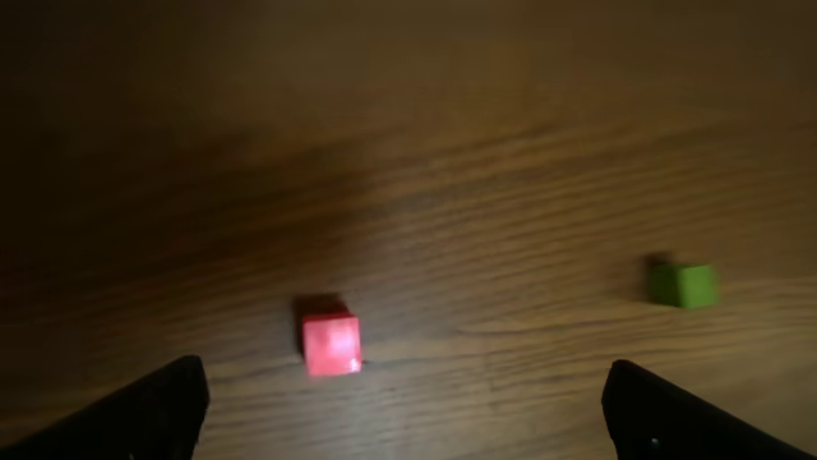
Counting items across the picture from one side, which side, right or left, should you count from for the red cube seen at (329, 330) to be counted after the green cube seen at (682, 283)? right
From the camera's view, is the claim 'the red cube seen at (329, 330) is not right of the green cube seen at (682, 283)' mistaken? no
